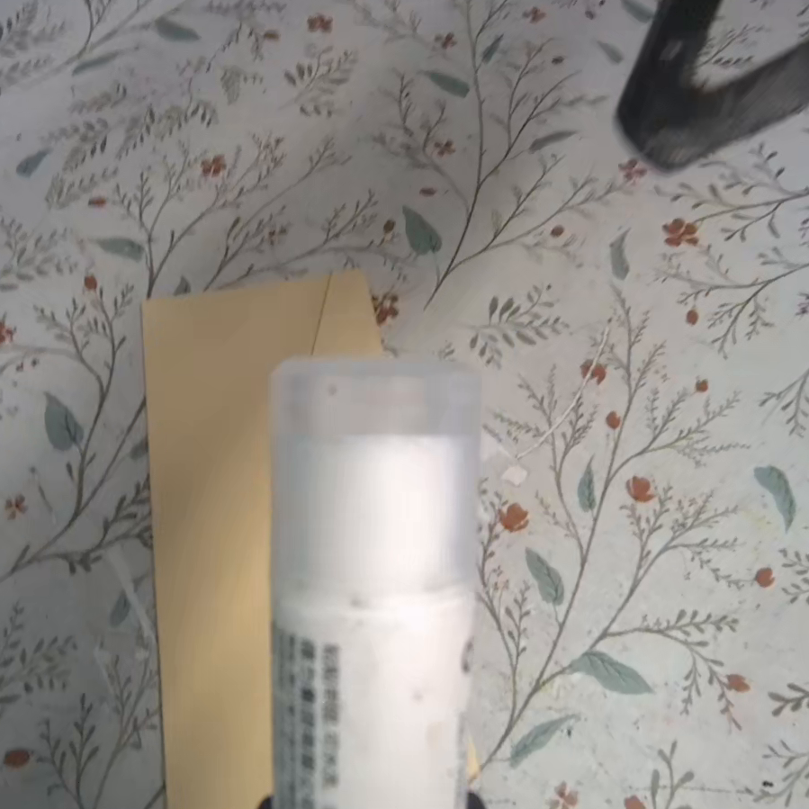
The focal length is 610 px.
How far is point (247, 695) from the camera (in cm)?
22.4
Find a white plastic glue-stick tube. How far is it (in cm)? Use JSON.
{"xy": [375, 426], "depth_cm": 6.5}
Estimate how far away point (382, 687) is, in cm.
6.5
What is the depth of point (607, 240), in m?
0.313
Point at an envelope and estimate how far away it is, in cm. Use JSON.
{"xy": [219, 339], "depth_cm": 28.5}
